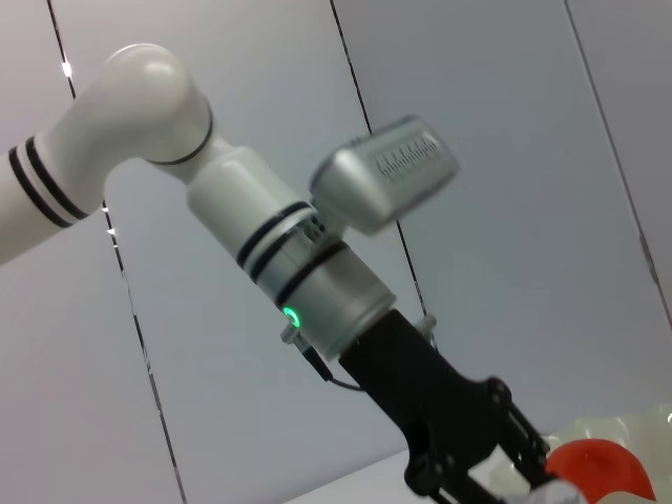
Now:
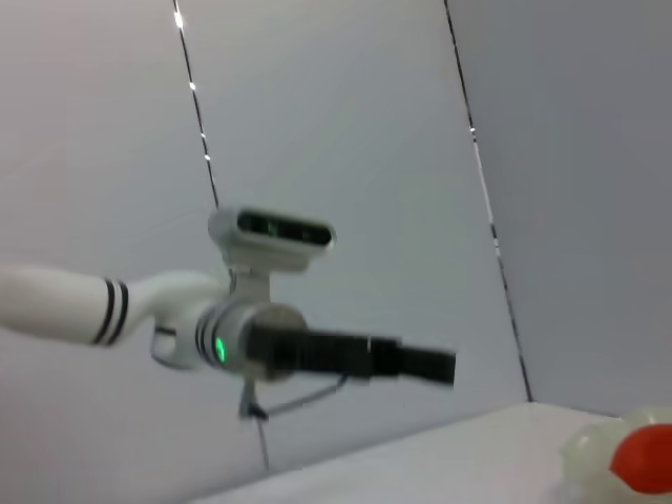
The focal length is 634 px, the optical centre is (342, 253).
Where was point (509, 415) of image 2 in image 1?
hidden
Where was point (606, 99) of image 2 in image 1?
[500, 120]
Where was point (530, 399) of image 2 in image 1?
hidden
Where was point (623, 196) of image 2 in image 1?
[525, 214]
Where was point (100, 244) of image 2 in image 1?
out of view
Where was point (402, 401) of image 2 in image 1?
[329, 441]
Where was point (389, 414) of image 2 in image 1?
[316, 455]
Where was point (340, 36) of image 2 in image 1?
[238, 71]
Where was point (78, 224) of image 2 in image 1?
out of view
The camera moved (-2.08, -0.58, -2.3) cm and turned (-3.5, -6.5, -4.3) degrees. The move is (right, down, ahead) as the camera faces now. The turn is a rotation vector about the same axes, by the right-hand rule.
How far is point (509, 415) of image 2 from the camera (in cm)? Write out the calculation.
Match in image 1: hidden, so can't triangulate
Depth by eye: about 91.2 cm
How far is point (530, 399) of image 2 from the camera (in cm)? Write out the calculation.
Match in image 1: hidden, so can't triangulate
Depth by eye: about 96.2 cm
